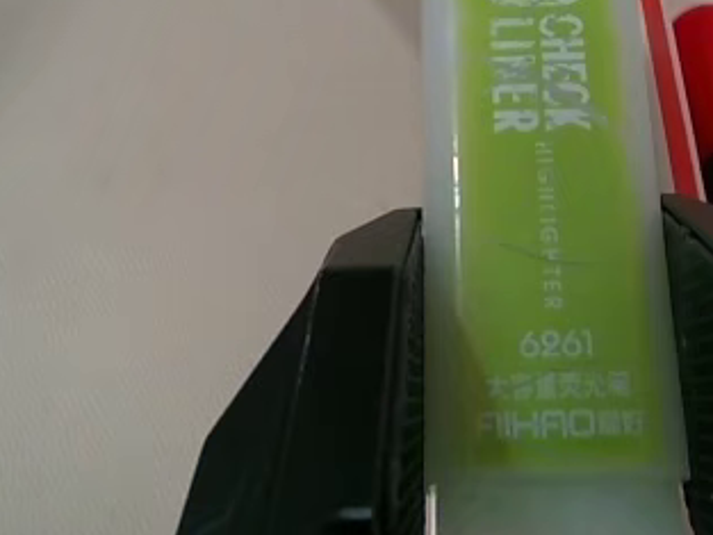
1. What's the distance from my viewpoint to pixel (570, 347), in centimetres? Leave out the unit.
8.0
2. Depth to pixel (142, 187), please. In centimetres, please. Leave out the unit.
17.6
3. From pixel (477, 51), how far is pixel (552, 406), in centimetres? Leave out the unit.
3.8
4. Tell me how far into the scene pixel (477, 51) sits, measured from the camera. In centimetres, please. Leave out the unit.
9.3
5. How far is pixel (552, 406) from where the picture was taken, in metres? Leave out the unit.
0.080
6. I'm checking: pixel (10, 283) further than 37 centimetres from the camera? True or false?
False.
